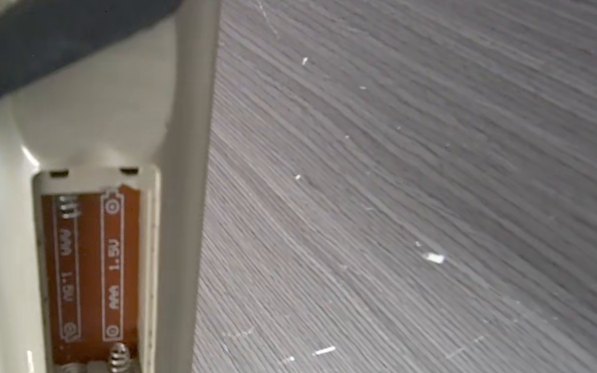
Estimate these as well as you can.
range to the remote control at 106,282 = 101 millimetres.
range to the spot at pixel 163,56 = 88 millimetres.
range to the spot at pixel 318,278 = 242 millimetres.
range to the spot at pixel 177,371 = 110 millimetres.
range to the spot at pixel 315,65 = 277 millimetres.
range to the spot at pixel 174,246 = 99 millimetres.
